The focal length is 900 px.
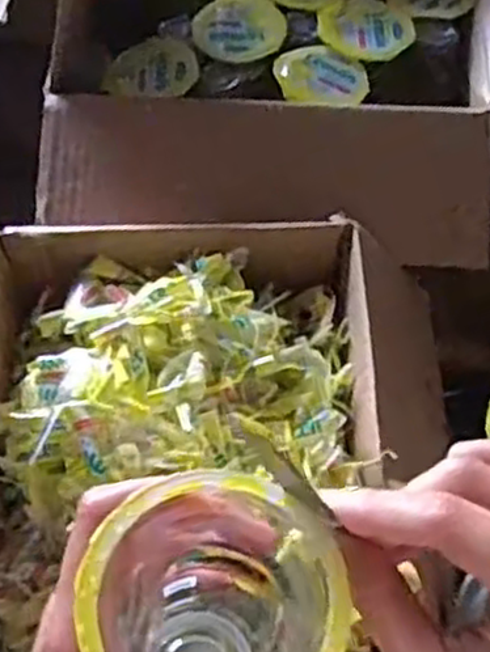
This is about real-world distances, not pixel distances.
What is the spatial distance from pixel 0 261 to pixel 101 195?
9.3cm

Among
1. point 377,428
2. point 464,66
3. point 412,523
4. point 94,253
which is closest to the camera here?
point 412,523

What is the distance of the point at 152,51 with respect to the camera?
68.9 cm

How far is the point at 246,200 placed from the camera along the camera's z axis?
25.44 inches

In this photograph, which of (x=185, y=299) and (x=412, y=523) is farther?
(x=185, y=299)

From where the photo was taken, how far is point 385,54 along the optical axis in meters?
0.692

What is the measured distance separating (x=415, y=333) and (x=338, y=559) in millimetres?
391

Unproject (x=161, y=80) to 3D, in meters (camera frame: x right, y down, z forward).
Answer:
(-0.063, -0.187, 0.675)

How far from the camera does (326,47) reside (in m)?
0.690

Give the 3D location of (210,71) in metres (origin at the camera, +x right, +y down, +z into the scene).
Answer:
(-0.027, -0.196, 0.682)

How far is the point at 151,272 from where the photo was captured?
0.617 meters

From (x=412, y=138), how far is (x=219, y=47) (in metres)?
0.168

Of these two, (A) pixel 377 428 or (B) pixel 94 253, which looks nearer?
(A) pixel 377 428

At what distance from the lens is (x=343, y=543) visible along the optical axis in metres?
0.259

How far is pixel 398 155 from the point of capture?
65.1 cm

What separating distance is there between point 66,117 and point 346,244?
0.226 metres

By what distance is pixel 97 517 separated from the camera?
0.260 metres

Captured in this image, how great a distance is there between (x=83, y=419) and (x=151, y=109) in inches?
10.20

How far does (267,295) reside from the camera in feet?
2.022

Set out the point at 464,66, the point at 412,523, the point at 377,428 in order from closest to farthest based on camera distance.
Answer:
the point at 412,523 → the point at 377,428 → the point at 464,66

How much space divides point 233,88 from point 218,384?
0.824ft

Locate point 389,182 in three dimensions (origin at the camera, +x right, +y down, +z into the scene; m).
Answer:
(0.107, -0.106, 0.654)

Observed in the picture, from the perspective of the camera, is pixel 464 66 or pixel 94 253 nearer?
pixel 94 253
